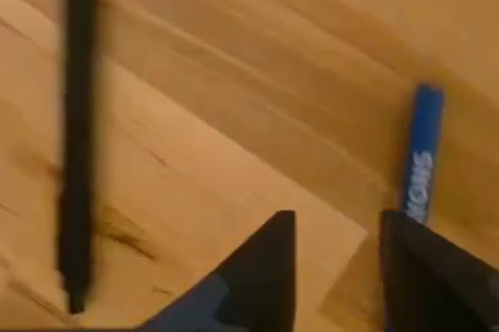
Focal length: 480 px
Which side of the gripper, from the camera's view, would an incorrect description put the black pen @ x=75, y=200 on, right or left?
=> Right
If the arm swaps the places of the black pen @ x=75, y=200 and the blue stick @ x=430, y=97, which way does the black pen @ x=75, y=200 travel in the image, left or right?
=> Right
